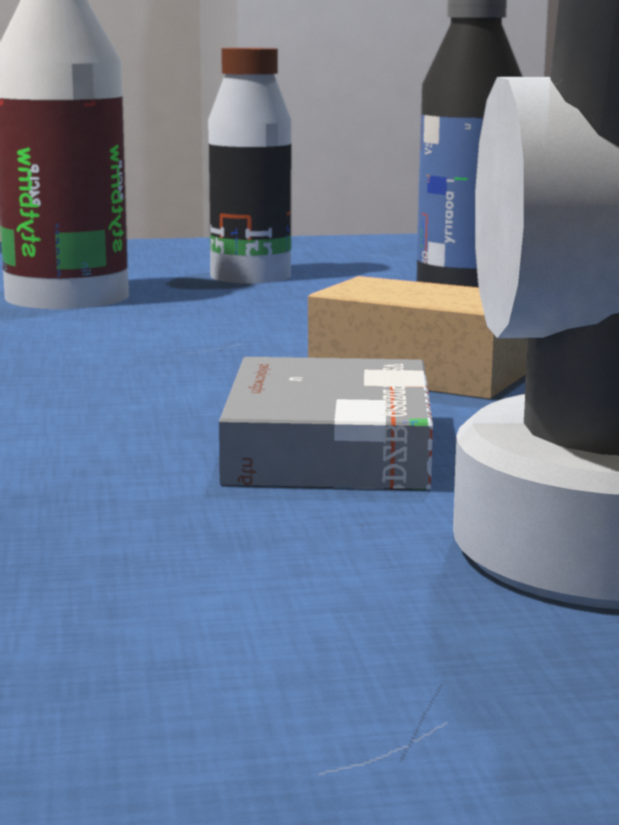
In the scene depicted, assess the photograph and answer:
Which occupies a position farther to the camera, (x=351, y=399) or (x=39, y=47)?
(x=39, y=47)

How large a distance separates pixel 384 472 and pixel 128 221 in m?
2.941

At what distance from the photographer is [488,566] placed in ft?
1.151

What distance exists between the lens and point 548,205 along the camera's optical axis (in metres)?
0.315

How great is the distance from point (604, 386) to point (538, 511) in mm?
35

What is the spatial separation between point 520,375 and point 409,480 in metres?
0.144

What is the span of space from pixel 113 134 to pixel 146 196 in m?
2.659

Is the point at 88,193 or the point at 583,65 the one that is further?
the point at 88,193

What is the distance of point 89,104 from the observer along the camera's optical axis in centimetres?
65.4

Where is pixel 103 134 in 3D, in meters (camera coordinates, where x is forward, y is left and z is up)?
(0.663, 0.099, 0.133)

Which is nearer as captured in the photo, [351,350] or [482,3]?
[351,350]

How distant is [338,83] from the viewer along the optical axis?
7.014 ft

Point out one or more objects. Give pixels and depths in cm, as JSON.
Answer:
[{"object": "box", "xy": [327, 424], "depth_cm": 41.6}]

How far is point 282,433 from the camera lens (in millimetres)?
417

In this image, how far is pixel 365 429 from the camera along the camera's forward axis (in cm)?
41.6

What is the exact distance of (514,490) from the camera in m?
0.339

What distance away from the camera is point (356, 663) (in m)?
0.308

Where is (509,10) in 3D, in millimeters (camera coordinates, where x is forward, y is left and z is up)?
(2151, -312, 626)
